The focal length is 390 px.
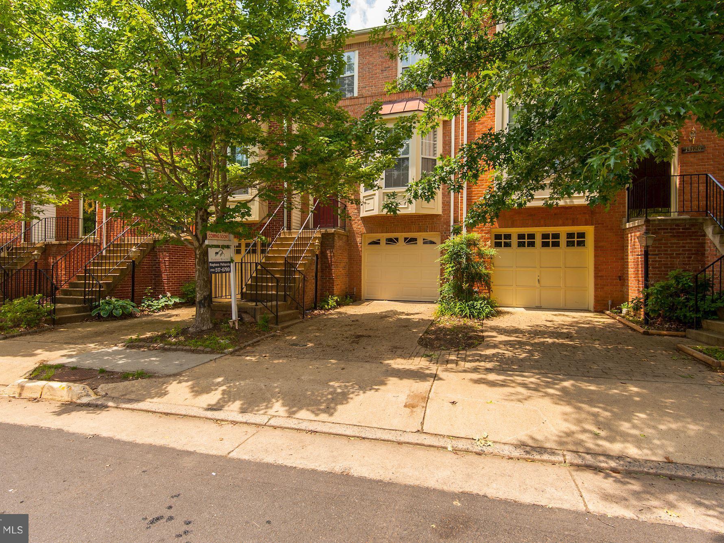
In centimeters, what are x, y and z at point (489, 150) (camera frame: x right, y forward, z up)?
(252, 775, 239)

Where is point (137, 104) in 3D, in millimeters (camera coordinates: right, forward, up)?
(-3591, 6029, 2668)

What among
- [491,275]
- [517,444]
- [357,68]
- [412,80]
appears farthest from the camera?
[357,68]

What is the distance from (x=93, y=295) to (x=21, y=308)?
1978mm

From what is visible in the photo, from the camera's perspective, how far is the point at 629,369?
19.1 ft

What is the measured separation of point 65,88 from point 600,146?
8086 mm

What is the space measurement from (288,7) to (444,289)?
763cm

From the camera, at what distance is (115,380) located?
5.52 meters

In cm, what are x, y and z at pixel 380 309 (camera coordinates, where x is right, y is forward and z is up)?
(56, 1193, -116)

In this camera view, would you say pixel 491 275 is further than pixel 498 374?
Yes

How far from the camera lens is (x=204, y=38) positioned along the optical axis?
20.8 feet

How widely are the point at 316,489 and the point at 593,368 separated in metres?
4.79

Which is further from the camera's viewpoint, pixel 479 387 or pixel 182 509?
pixel 479 387

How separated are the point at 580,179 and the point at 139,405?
6378 mm

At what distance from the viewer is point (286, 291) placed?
10.2 meters

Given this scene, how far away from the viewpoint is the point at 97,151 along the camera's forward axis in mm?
5788

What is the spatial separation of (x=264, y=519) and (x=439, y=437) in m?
1.97

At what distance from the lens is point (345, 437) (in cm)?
404

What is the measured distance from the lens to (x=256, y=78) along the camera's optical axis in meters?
5.62

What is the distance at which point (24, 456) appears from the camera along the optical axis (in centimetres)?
345

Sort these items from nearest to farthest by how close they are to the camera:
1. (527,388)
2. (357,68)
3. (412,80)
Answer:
(527,388)
(412,80)
(357,68)

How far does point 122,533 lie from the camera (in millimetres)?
2473
